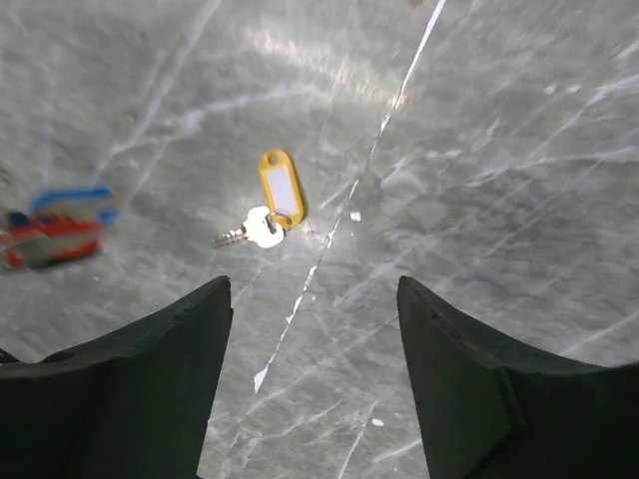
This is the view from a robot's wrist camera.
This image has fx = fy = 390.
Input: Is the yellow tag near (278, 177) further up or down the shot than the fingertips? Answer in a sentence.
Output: The yellow tag near (278, 177) is further up in the shot.
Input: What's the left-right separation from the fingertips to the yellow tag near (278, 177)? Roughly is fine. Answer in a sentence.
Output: For the fingers to line up with the yellow tag near (278, 177), the hand should shift 1 inch left.
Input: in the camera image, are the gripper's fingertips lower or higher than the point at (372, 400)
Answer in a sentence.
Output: The gripper's fingertips are higher in the camera image.
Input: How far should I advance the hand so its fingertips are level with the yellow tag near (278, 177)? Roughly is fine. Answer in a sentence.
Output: Projected onto the approach axis, the distance from the fingertips to the yellow tag near (278, 177) comes to 4 inches.
